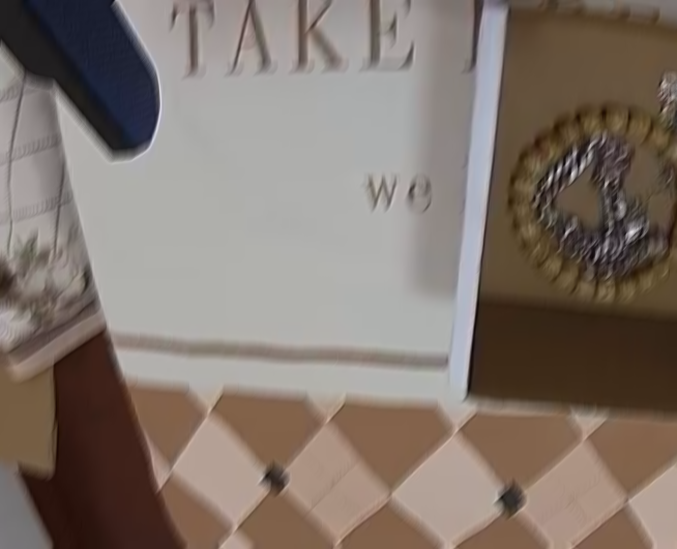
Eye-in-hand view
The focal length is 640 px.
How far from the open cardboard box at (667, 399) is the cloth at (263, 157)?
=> 178 millimetres
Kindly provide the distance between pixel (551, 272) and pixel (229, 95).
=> 145 millimetres
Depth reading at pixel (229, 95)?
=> 247 millimetres
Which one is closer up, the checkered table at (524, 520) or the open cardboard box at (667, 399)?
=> the open cardboard box
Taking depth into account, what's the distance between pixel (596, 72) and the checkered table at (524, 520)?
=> 221 millimetres
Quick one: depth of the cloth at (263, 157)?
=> 255 millimetres
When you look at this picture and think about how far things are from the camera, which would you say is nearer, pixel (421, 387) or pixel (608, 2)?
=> pixel (608, 2)
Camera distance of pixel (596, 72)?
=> 214 millimetres
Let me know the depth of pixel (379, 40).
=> 228 millimetres
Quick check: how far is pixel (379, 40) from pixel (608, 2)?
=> 85 millimetres
